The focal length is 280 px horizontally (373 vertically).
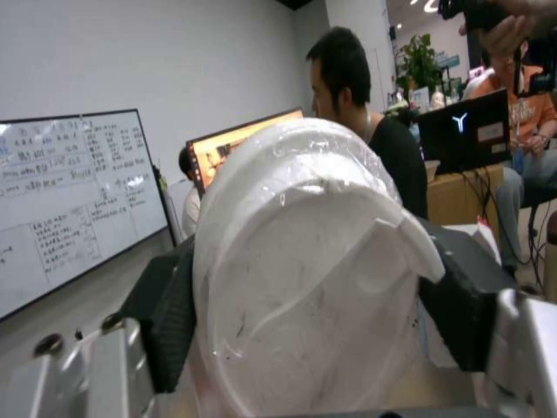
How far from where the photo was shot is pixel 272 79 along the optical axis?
499.8 cm

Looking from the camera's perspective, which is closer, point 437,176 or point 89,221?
point 437,176

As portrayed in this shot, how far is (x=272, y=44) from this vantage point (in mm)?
5100

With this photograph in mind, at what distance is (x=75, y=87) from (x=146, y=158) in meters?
0.672

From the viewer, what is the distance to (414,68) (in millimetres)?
3888

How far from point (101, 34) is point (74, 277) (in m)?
1.585

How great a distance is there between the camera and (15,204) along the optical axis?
1.768 meters

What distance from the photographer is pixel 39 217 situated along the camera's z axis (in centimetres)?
186.9

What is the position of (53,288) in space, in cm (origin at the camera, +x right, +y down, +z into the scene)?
(-151.3, 39.1, 190.0)

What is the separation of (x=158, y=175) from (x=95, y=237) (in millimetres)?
749

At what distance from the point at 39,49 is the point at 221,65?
211.0cm

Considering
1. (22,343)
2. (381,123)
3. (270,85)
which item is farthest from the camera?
(270,85)

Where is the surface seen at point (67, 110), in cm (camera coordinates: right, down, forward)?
(-162.9, -58.7, 217.7)

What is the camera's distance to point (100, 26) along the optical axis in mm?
2459

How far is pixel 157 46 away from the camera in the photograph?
2.960m

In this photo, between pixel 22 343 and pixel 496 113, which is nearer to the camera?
pixel 496 113

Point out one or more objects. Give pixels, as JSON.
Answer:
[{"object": "cup", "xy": [307, 255]}]

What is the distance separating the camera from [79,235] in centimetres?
207.7
